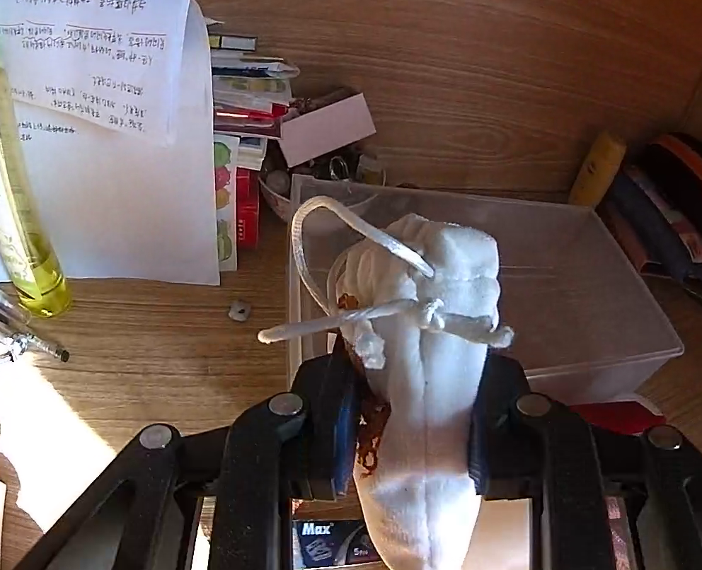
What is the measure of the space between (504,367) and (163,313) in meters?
0.259

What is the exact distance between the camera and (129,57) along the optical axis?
15.2cm

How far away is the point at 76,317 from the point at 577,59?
19.78 inches

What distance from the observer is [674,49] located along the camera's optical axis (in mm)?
342

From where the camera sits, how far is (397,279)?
100 millimetres

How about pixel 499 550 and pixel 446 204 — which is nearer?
pixel 499 550

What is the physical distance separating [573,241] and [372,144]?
0.688ft

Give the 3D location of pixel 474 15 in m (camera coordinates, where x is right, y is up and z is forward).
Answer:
(0.103, 0.231, 0.313)

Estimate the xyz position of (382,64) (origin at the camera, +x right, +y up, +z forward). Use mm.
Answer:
(24, 189, 342)

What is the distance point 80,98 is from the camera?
0.171 m

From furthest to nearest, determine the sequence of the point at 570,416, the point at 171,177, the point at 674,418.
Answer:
1. the point at 674,418
2. the point at 171,177
3. the point at 570,416

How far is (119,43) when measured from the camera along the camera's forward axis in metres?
0.147

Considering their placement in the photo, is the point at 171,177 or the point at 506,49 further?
the point at 506,49

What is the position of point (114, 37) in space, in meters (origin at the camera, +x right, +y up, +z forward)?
(-0.107, 0.099, 0.145)

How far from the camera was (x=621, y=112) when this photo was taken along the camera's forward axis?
0.404m

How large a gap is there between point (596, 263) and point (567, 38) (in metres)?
0.223

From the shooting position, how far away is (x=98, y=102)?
0.560ft

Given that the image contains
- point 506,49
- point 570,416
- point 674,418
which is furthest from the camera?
point 506,49

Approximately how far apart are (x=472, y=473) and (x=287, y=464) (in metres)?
0.037

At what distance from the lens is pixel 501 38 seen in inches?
13.04

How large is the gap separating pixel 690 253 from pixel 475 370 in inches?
15.74

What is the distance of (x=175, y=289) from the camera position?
30.8 centimetres

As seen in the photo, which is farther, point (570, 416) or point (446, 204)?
point (446, 204)
